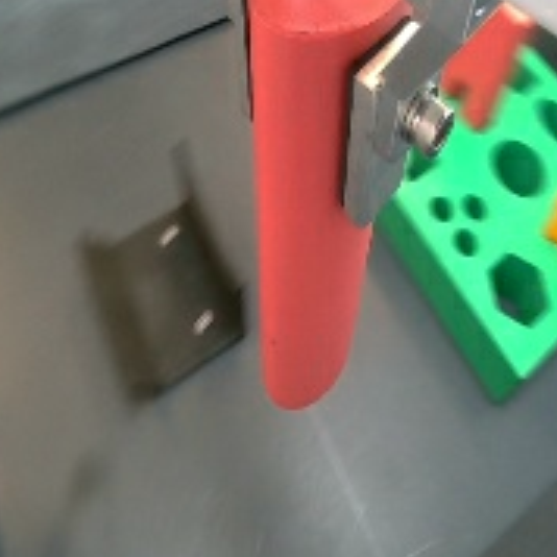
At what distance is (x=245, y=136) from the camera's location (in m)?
0.519

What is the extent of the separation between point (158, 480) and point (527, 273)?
34.0 cm

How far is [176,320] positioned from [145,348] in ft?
0.108

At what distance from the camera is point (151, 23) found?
54.7 cm

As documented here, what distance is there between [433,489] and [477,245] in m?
0.160

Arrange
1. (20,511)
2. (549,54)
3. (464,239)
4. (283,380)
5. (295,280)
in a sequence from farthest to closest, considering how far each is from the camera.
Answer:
(549,54)
(464,239)
(20,511)
(283,380)
(295,280)

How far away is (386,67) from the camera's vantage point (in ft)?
0.346

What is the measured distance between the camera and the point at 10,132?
1.666 feet

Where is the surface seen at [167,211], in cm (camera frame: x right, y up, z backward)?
(-10.8, 5.0, -48.0)

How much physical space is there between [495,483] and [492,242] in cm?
15.2

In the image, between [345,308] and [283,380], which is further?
[283,380]

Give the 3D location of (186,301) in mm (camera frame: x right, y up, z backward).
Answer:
(-82, -15, -440)

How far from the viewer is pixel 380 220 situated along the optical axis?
47.9 centimetres

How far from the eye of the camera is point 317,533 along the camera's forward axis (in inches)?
15.06

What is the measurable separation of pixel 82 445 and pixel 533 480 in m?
0.367

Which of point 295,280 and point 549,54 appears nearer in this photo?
point 295,280

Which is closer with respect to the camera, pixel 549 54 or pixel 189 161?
pixel 189 161

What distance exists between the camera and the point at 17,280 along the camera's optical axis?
0.449 meters

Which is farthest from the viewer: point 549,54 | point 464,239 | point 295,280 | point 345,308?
point 549,54

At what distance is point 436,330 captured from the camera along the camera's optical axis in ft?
1.467

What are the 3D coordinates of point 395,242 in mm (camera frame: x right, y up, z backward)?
(114, 27, -471)

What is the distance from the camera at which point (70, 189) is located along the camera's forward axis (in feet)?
1.595

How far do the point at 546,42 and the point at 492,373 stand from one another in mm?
320
